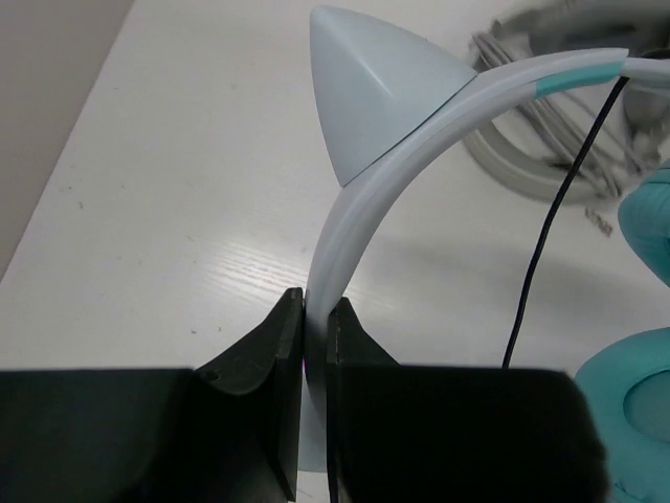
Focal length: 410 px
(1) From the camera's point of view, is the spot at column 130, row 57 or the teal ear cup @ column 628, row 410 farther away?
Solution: The spot at column 130, row 57
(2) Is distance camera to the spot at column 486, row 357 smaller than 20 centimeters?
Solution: Nope
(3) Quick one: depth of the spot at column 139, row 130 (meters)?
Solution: Roughly 0.434 meters
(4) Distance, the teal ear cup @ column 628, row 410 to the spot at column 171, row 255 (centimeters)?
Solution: Roughly 37.8 centimeters
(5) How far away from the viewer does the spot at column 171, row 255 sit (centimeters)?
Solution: Roughly 40.7 centimeters
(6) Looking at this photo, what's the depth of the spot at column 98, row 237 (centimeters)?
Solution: Roughly 41.6 centimeters
